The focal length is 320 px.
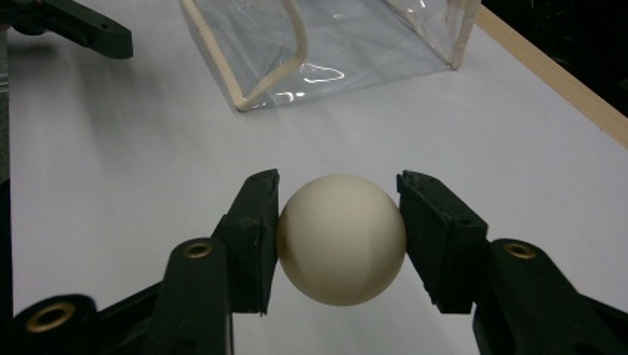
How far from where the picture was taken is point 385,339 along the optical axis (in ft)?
0.603

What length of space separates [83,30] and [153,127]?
3.38 inches

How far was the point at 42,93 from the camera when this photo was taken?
246 mm

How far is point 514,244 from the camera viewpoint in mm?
67

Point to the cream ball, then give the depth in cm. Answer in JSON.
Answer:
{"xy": [342, 238], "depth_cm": 6.9}

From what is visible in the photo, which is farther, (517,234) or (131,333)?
(517,234)

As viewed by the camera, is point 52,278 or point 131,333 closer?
point 131,333

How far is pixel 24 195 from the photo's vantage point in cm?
20.0

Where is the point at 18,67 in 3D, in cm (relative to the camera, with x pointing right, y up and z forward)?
(-23.7, 8.8, 25.7)

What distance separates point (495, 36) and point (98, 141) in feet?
1.604

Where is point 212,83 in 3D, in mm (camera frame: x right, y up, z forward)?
(-88, 82, 281)

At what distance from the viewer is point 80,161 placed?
0.219m

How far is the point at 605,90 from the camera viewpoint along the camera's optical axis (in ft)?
4.266

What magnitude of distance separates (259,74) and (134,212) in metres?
0.163

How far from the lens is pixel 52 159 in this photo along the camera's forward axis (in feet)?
0.712

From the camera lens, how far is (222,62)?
0.933ft

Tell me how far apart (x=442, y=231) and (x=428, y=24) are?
1.282 ft

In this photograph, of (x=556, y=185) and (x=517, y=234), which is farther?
(x=556, y=185)
